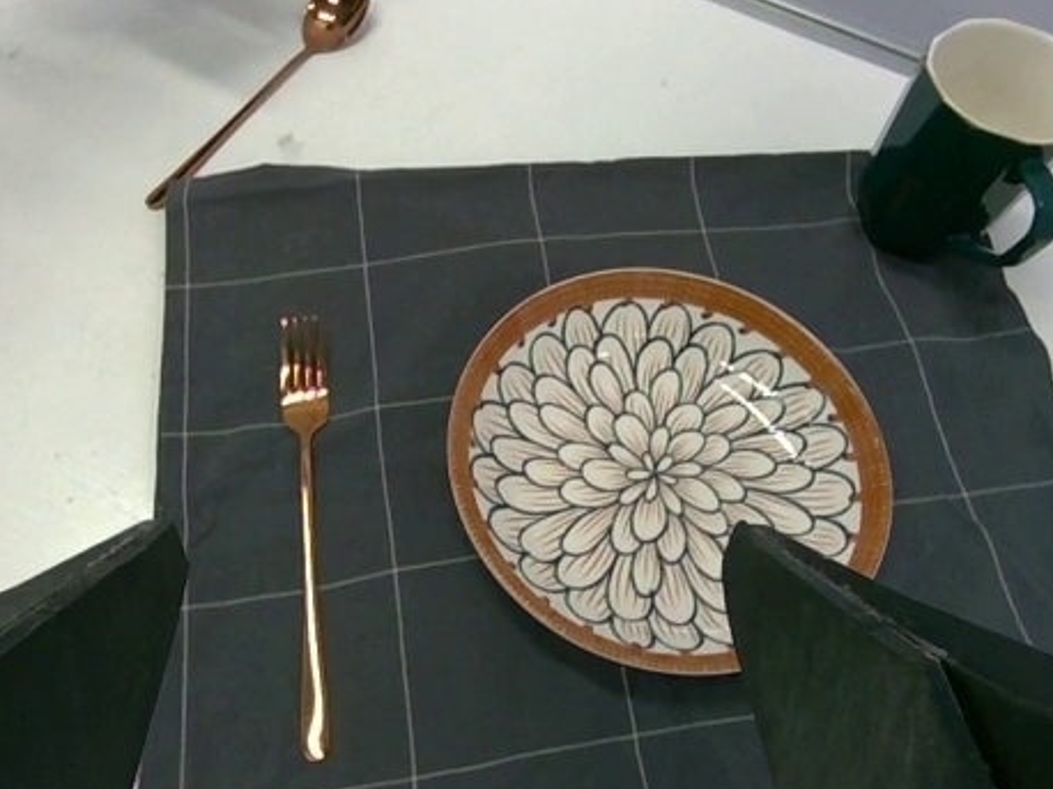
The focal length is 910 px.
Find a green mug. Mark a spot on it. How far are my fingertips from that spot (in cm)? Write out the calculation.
Where the fingertips would meet: pixel (447, 537), depth: about 14.9 cm
Green mug: pixel (973, 141), depth: about 42.7 cm
Forward = object depth - fingertip depth = 42.7 - 14.9 = 27.8 cm
Right of the fingertips: about 25.1 cm
Down from the fingertips: about -14.9 cm
Straight-line distance = sqrt(forward^2 + right^2 + down^2) = sqrt(27.8^2 + 25.1^2 + (-14.9)^2) = 40.3 cm
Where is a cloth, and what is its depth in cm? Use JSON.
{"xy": [410, 760], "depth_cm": 37.5}
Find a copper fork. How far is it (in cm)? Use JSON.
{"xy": [306, 553], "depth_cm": 41.7}
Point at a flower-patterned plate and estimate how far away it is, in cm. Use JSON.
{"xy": [667, 468], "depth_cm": 44.1}
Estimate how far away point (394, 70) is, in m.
0.572
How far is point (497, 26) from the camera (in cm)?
59.5
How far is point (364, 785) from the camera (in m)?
0.370
